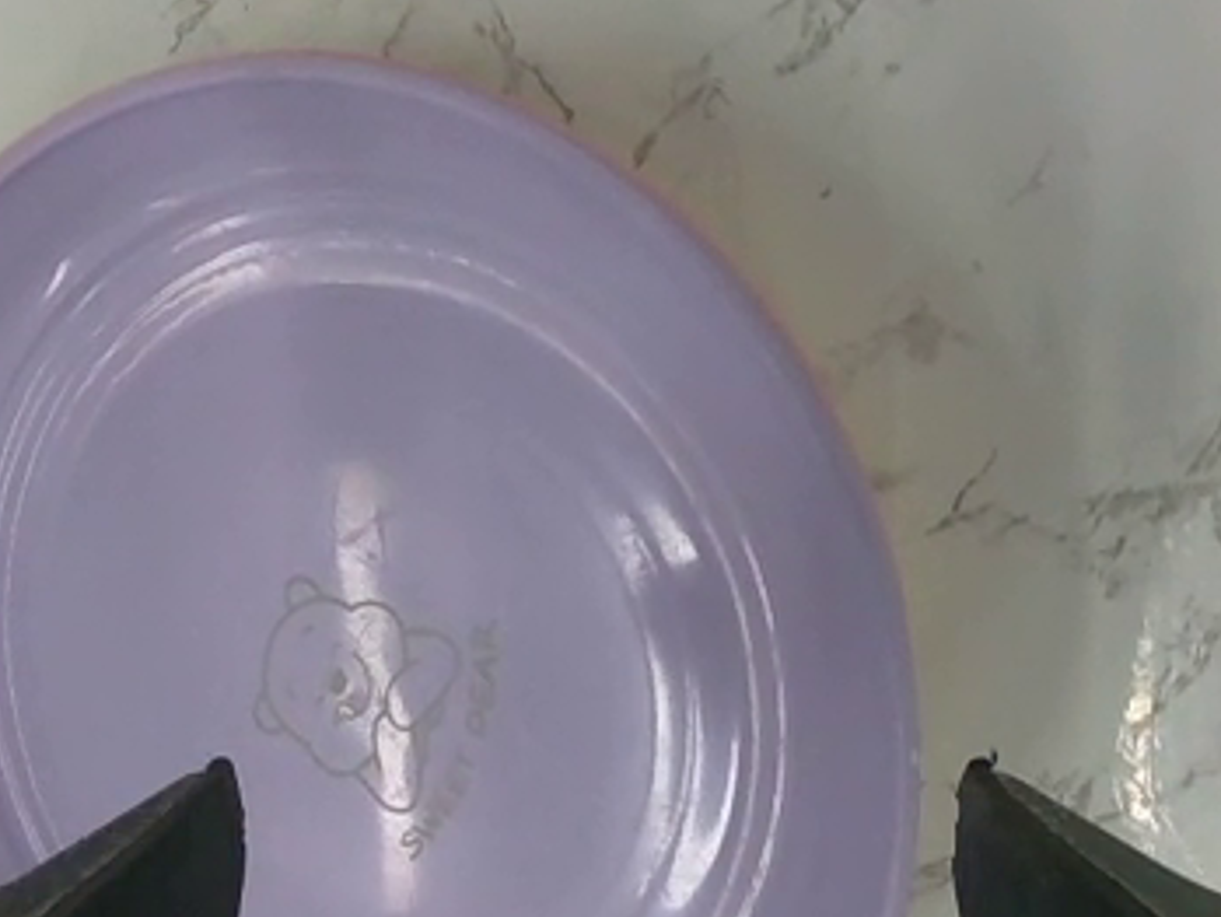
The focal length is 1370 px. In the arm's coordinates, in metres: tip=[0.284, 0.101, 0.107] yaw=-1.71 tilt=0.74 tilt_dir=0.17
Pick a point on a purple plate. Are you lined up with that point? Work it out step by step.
Purple plate: at (313, 428)
Spot straight below the gripper: (743, 648)
Error right in the image: about -0.078 m
Error up in the image: about 0.039 m
Image right, in the arm's axes = (cos(yaw), sin(yaw)) = (cos(-1.71), sin(-1.71)) = (-0.139, -0.990)
Image up, in the arm's axes = (-sin(yaw), cos(yaw)) = (0.990, -0.139)
Move = error right * image right + error up * image up = -0.078 * (-0.139, -0.990) + 0.039 * (0.990, -0.139) = (0.049, 0.072) m
New position = tip + move = (0.284, 0.101) + (0.049, 0.072) = (0.333, 0.173) m
Length of the move = sqrt(0.049^2 + 0.072^2) = 0.087 m
Lined up (within 0.02 m)? 0.087 >= 0.02, so no
